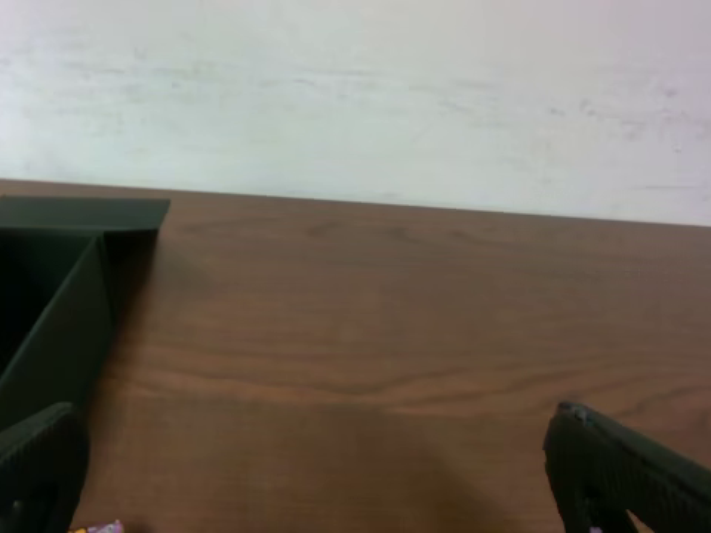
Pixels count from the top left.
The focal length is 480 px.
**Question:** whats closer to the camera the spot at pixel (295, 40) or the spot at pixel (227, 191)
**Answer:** Going with the spot at pixel (295, 40).

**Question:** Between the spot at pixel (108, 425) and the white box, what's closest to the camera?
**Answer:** I can't tell, because I don't see any white box.

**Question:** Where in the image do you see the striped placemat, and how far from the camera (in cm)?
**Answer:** I can't see the striped placemat here.

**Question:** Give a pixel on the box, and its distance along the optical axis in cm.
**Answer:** (48, 341), 24 centimeters

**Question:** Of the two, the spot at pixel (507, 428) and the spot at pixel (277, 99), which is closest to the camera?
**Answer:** The spot at pixel (507, 428), I think.

